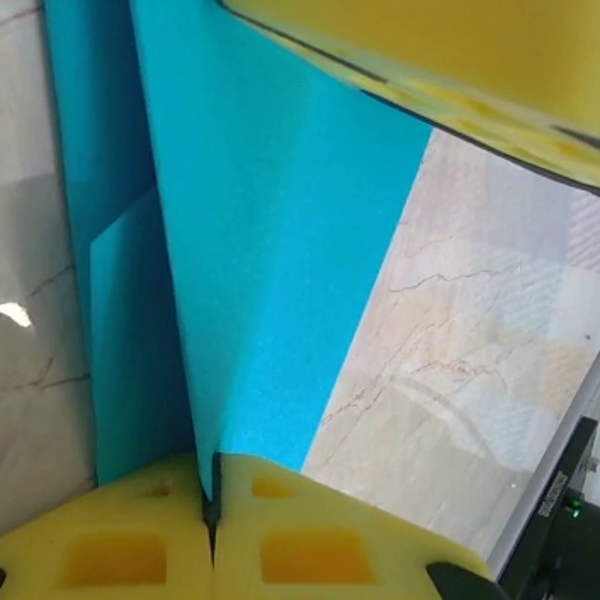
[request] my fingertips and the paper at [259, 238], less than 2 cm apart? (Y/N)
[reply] N
